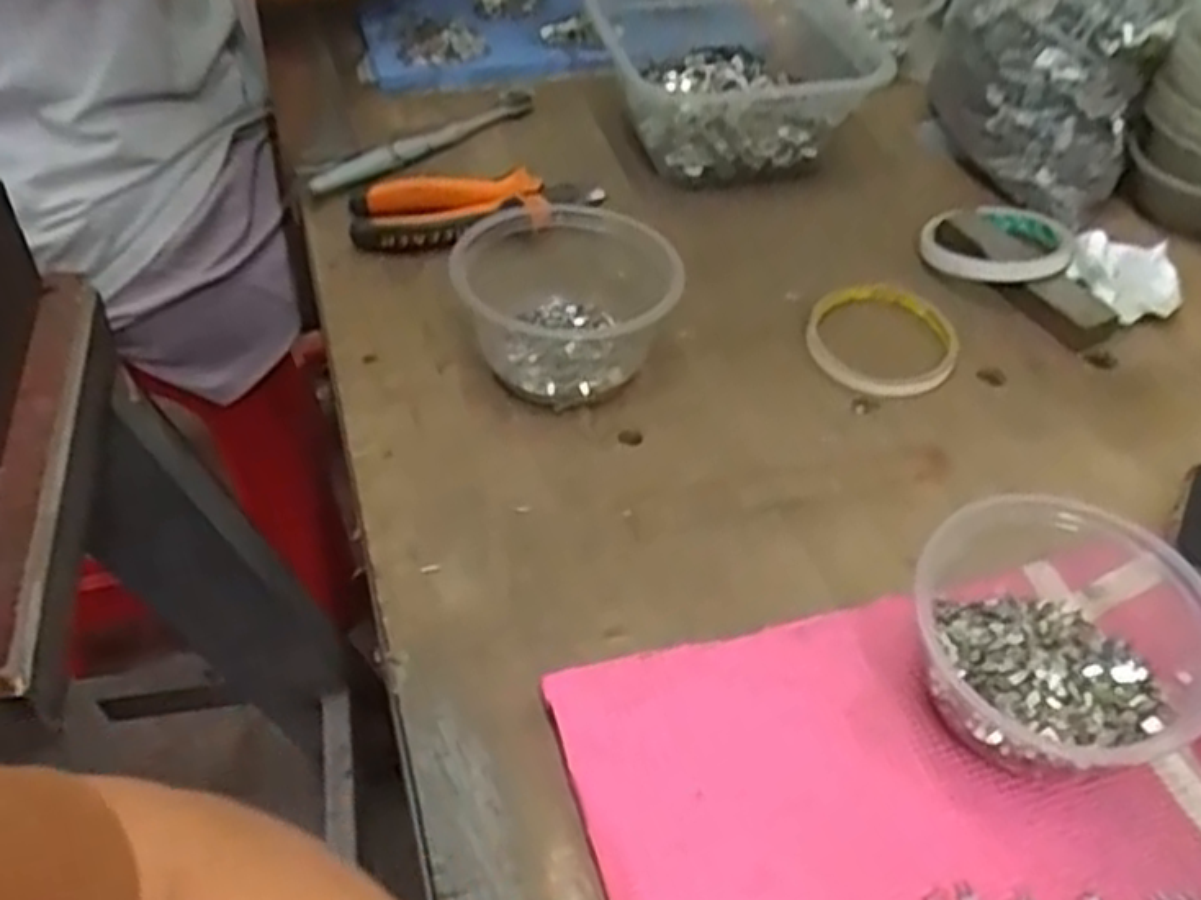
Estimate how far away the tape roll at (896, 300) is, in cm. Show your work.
Endpoints: (805, 340), (959, 341)
Physical size ≈ 8.7 cm
Apparent size = √((959 - 805)² + (341 - 340)²) = 154 px
Focal length ≈ 1110 px
Depth = focal length · physical size / apparent size = 1110 · 8.7 / 154 = 62.7 cm
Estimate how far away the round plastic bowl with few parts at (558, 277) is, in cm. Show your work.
Endpoints: (450, 280), (685, 280)
Physical size ≈ 12.4 cm
Apparent size = 685 - 450 = 235 px
Depth = focal length · physical size / apparent size = 1110 · 12.4 / 235 = 58.6 cm
